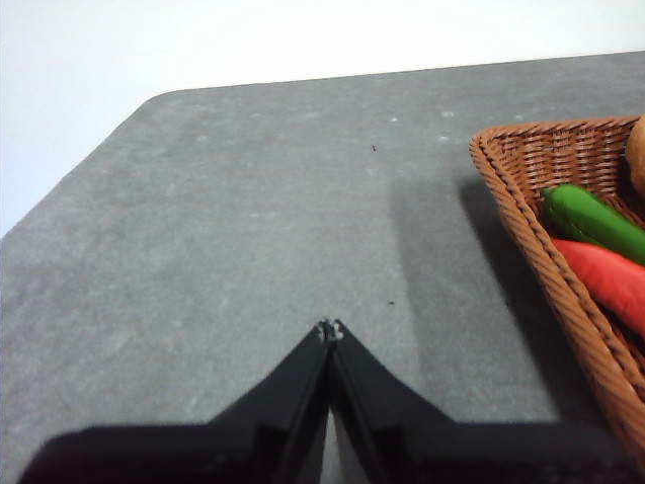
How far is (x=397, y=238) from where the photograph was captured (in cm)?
36.4

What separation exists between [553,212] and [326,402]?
0.270 meters

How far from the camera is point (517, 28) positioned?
2.254 feet

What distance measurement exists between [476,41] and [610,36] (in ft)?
0.672

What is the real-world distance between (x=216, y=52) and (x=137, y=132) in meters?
0.186

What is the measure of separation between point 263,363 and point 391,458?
0.714 ft

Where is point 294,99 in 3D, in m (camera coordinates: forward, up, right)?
(0.670, 0.207, -0.041)

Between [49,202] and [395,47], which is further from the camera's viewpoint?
[395,47]

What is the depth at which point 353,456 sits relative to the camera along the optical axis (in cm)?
9.1

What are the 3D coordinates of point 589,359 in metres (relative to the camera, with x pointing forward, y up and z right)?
(0.185, -0.048, 0.108)

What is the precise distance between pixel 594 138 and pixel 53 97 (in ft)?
2.494

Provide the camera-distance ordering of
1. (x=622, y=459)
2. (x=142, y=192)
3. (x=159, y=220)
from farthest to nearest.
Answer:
1. (x=142, y=192)
2. (x=159, y=220)
3. (x=622, y=459)

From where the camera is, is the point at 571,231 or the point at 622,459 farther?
the point at 571,231

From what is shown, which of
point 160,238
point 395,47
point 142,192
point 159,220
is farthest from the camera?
point 395,47

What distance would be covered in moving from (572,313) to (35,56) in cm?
80.4

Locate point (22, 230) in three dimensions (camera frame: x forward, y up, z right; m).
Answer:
(0.428, 0.011, -0.274)

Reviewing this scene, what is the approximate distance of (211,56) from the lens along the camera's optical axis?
709 mm

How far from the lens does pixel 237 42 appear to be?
0.697 metres

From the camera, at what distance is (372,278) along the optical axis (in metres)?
0.327

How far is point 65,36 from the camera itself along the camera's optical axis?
0.691 m

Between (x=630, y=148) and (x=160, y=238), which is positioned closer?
(x=630, y=148)

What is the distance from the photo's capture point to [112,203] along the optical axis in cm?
45.5

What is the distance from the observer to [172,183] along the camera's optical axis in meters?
0.477
